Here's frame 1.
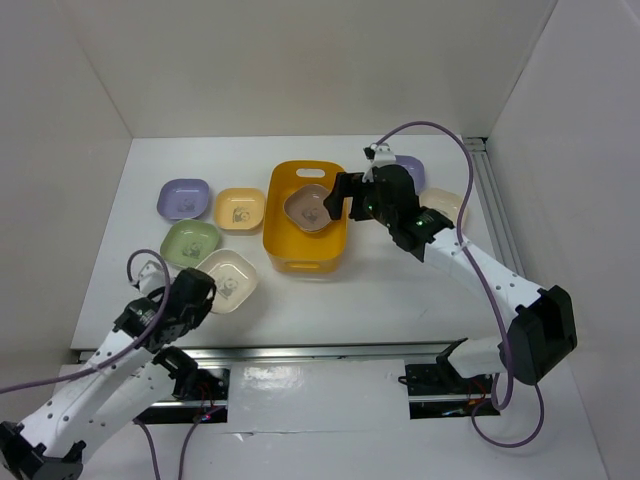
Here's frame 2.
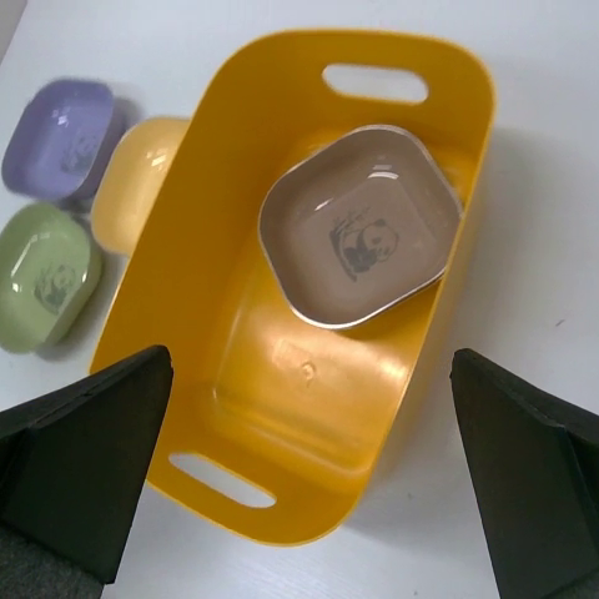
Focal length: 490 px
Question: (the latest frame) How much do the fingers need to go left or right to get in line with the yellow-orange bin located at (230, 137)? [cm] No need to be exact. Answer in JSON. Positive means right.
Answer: {"right_cm": -7}

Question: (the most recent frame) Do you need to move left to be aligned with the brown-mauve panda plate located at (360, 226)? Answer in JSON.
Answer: {"value": false}

